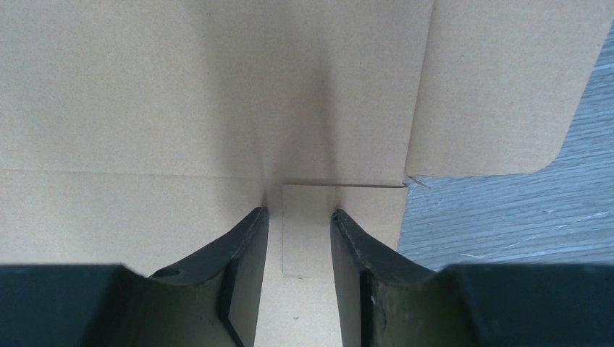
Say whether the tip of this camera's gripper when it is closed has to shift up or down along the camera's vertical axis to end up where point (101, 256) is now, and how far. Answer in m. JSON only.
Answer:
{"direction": "down", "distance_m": 0.025}

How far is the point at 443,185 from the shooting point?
0.477ft

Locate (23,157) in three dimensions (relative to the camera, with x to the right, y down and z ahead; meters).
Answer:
(-0.131, -0.009, 0.145)

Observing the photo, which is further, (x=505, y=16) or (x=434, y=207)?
(x=434, y=207)

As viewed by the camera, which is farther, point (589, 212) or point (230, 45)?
point (589, 212)

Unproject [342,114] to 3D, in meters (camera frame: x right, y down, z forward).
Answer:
(0.017, -0.027, 0.133)

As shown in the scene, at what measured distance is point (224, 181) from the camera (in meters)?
0.148

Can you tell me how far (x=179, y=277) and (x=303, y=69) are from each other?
0.298ft

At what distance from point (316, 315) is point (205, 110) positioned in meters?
0.130

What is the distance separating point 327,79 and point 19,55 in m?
0.125

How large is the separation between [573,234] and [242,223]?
0.532ft

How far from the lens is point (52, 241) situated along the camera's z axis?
16.5 centimetres

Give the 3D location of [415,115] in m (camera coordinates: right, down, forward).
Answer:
(0.047, -0.026, 0.132)

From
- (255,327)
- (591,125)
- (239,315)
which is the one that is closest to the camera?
(239,315)

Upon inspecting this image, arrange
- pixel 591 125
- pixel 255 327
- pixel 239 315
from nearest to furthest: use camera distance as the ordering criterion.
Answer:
pixel 239 315
pixel 255 327
pixel 591 125

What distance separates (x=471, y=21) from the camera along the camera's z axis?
0.381ft

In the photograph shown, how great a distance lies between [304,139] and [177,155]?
5.9 cm

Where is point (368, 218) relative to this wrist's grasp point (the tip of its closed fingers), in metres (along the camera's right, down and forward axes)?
(0.035, 0.002, 0.004)

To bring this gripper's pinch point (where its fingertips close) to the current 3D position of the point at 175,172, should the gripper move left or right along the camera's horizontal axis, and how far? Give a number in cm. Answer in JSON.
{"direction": "left", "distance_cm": 5.7}

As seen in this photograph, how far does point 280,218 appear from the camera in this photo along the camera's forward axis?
0.155 meters

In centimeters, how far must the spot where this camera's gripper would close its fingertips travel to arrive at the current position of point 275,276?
4.4

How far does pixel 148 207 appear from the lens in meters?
0.155

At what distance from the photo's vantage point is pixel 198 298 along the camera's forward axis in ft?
0.169

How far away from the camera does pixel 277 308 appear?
0.595ft

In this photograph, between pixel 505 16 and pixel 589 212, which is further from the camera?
pixel 589 212

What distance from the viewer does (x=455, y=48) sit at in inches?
4.74

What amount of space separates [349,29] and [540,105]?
8.6 centimetres
